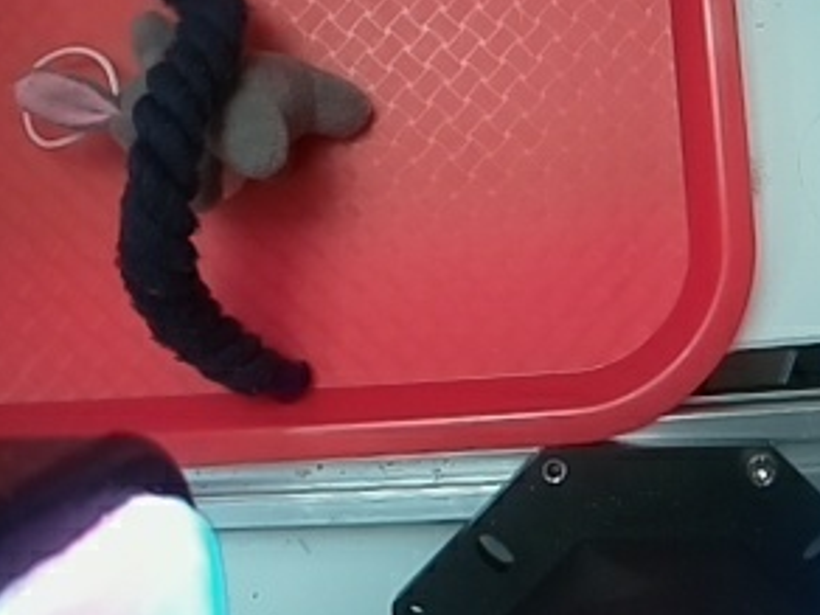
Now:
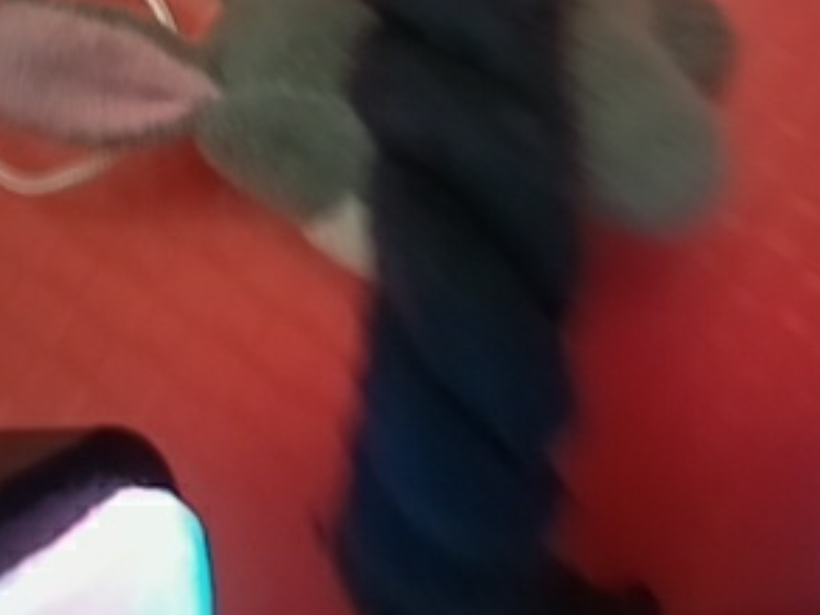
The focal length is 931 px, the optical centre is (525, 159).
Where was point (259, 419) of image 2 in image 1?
hidden
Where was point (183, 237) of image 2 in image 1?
[116, 177]
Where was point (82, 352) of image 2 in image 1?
[65, 226]
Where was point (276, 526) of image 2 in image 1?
[141, 315]
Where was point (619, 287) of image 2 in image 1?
[309, 219]
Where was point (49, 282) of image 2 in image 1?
[54, 192]
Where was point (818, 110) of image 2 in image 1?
[412, 145]
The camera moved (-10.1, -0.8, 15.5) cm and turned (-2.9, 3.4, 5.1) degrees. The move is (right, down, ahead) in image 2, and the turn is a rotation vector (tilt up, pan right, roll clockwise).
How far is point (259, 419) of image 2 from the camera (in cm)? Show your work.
Same point in image 1: hidden, so can't triangulate
Depth by eye ≈ 13.9 cm
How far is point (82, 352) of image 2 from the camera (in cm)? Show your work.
Same point in image 1: (65, 226)
Lens distortion: too large to triangulate
Depth by eye ≈ 13.9 cm
